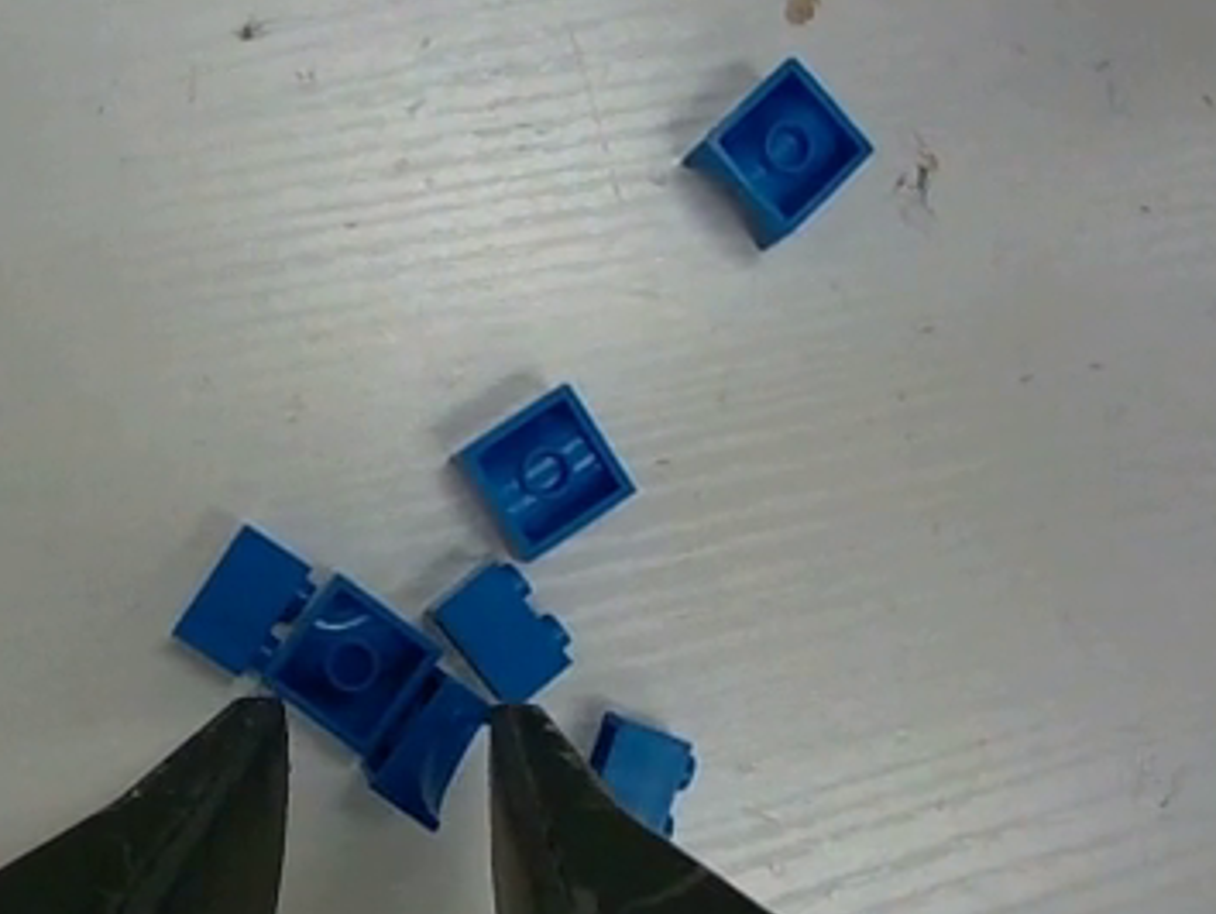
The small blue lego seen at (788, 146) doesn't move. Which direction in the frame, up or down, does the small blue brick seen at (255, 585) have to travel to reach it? up
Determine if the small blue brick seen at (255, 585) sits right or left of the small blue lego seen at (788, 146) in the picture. left
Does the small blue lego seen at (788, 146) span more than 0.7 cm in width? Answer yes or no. yes
